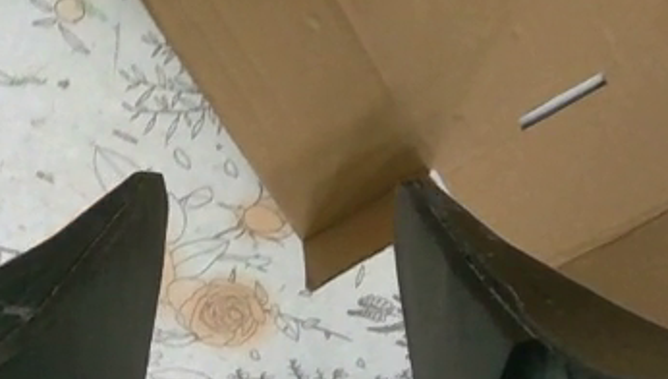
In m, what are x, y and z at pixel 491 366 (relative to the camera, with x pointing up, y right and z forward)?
(-0.017, 0.015, 0.085)

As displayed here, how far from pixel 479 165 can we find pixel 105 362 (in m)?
0.186

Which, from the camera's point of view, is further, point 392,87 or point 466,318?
point 392,87

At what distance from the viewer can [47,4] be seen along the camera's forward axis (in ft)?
0.759

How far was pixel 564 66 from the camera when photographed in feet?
0.855

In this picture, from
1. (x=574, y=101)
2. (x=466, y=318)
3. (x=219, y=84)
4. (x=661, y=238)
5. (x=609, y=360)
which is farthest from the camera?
(x=661, y=238)

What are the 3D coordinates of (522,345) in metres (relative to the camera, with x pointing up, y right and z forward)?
(-0.014, 0.017, 0.078)

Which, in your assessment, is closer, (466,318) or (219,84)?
(466,318)

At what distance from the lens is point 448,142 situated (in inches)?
10.53

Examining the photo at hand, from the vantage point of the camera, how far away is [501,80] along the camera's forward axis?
260 mm

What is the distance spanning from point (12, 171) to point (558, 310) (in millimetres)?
205

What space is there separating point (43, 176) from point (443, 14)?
5.20 inches

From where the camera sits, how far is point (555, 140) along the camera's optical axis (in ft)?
0.894

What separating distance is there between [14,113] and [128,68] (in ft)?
0.122

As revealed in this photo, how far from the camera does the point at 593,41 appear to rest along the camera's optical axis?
0.258m

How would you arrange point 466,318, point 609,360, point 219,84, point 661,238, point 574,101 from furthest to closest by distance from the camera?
point 661,238 → point 574,101 → point 219,84 → point 466,318 → point 609,360

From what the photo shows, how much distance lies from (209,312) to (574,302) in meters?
0.208

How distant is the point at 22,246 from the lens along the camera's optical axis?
0.266m

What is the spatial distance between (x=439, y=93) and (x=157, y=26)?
0.088 m

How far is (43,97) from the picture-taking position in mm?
244

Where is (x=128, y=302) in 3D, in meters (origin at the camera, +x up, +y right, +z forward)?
(-0.016, -0.029, 0.119)

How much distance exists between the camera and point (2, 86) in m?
0.241
